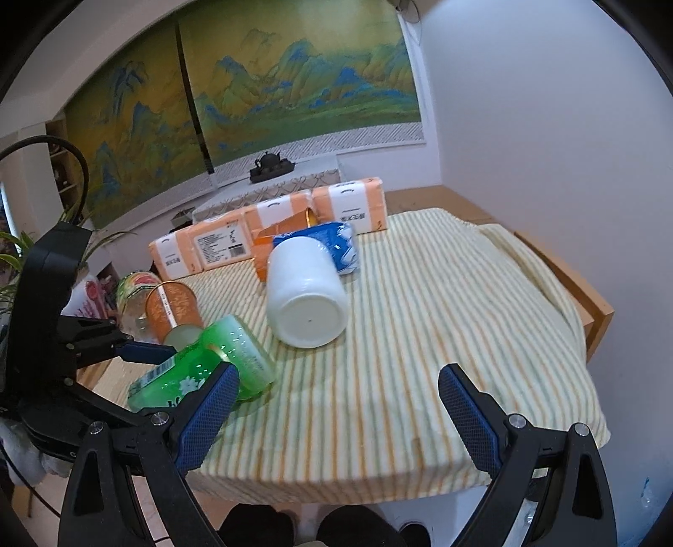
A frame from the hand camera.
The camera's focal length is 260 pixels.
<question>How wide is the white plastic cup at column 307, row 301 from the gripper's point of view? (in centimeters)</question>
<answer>6.6cm</answer>
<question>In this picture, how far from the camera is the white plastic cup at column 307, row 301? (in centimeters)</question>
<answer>20.0cm</answer>
